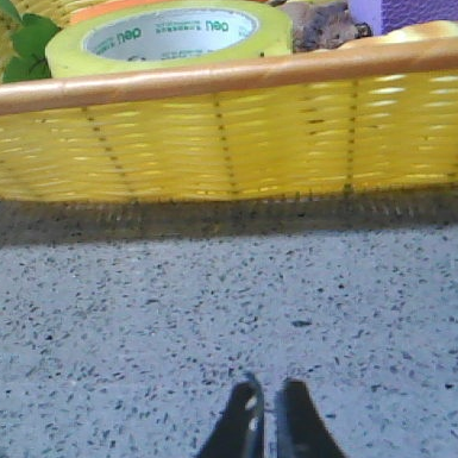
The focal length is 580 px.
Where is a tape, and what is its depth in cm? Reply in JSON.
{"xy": [169, 36], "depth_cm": 31.1}
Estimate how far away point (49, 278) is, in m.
0.226
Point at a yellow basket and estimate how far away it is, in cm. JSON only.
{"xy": [234, 135], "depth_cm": 20.9}
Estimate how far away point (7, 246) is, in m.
0.246
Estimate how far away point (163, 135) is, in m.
0.209
